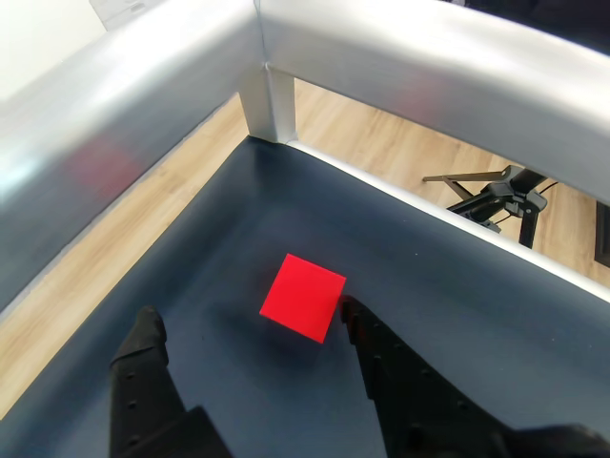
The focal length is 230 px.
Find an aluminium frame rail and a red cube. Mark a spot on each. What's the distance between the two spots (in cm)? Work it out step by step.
Aluminium frame rail: at (381, 49), depth ~ 8.5 cm
Red cube: at (302, 297), depth ~ 11.5 cm
Difference across the image ~ 10.3 cm
Depth difference = 11.5 - 8.5 = 3.0 cm
Distance = sqrt(difference across the image**2 + depth difference**2) = sqrt(10.3**2 + 3.0**2) = 10.7 cm
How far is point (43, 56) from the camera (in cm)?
126.4
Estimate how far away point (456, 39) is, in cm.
7.6
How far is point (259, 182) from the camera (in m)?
0.160
